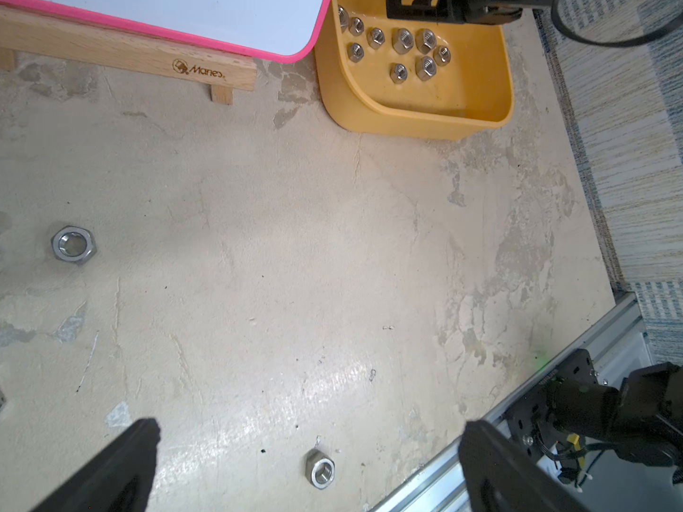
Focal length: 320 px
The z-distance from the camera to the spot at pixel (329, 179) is 33.1 cm.
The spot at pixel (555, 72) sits 60.4 cm from the camera.
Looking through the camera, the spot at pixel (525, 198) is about 50.1 cm away.
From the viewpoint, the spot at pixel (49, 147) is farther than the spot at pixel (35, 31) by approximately 4.1 cm.
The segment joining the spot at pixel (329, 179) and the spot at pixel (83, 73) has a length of 22.1 cm.
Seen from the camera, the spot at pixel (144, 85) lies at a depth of 25.0 cm.
